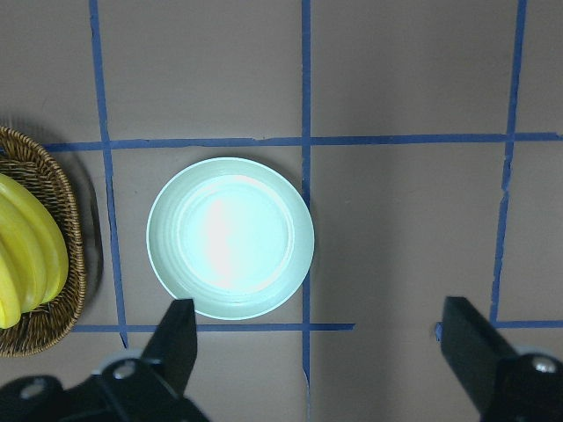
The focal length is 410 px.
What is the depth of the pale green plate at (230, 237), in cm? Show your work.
Actual size ≈ 19.7 cm
Edges: (159, 193), (301, 283)
Apparent size = √((301 - 159)² + (283 - 193)²) = 168 px
Distance = focal length × actual size / apparent size = 410 × 19.7 / 168 = 48.1 cm
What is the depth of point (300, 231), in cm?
48.7
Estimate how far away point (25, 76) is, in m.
0.47
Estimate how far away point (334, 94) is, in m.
0.47
